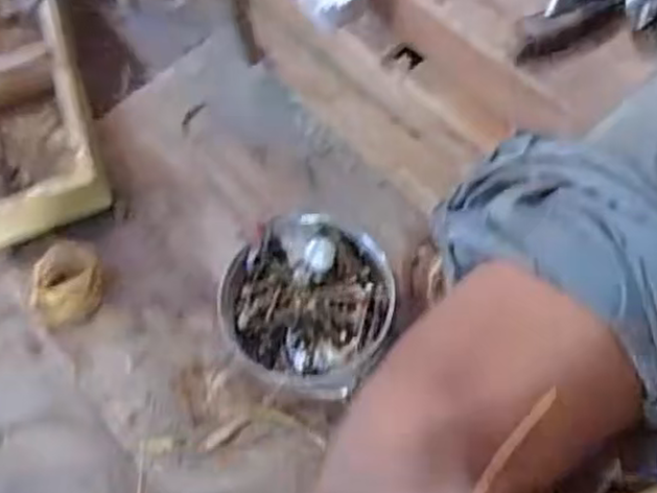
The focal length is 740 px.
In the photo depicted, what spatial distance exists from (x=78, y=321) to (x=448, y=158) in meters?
0.42

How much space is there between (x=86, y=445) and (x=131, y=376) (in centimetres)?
8.1

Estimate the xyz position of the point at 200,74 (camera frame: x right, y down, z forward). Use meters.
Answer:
(-0.148, -0.200, 0.896)

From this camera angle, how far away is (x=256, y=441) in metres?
0.74

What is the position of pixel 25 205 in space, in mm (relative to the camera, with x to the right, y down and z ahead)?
(-321, -43, 826)

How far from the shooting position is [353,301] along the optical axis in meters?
0.76

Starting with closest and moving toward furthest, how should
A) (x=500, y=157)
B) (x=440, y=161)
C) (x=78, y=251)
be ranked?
(x=500, y=157) → (x=440, y=161) → (x=78, y=251)

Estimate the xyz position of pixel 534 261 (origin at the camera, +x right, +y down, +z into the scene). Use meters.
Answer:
(0.103, 0.008, 0.363)

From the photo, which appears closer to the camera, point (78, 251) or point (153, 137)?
point (78, 251)

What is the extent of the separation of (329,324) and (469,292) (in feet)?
1.26

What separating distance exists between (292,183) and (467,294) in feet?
1.60

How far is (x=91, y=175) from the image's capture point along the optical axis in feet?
2.76

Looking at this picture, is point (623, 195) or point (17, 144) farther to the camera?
point (17, 144)

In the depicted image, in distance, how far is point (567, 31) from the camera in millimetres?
527

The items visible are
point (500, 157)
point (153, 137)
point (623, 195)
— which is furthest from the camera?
point (153, 137)

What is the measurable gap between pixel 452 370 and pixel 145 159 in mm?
623

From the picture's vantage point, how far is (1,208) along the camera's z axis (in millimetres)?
820

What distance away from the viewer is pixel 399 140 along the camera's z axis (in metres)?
0.71

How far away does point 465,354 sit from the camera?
36.5 cm

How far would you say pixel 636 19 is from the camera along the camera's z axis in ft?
1.73

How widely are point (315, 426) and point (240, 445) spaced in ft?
0.26

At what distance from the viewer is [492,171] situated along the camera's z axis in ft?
1.42
